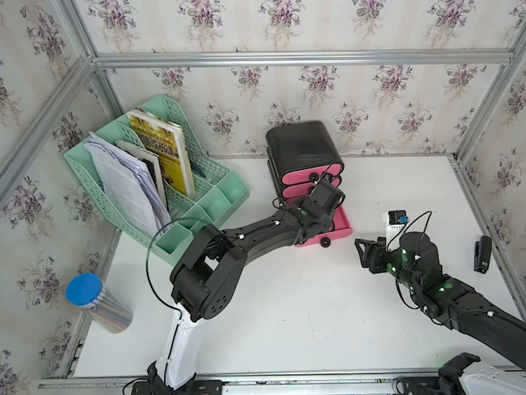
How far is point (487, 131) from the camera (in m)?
1.14
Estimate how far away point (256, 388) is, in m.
0.78
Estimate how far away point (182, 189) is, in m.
1.05
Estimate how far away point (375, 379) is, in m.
0.79
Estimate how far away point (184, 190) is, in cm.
105.5
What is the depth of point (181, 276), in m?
0.55
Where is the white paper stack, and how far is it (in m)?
(147, 210), 0.882 m
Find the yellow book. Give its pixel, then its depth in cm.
(162, 137), 94.1 cm
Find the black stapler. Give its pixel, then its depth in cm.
(482, 254), 94.7 cm
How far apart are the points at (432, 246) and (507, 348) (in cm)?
19.0
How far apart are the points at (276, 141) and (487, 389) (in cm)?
77.0
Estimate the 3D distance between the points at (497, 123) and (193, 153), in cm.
99.6
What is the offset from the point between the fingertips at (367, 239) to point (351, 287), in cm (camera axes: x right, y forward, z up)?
-3.0, 6.5, -13.9
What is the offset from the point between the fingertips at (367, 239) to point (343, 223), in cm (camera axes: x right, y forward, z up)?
-3.4, 17.2, 2.3
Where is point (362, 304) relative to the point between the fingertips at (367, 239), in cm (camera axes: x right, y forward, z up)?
-0.6, 3.4, -17.4
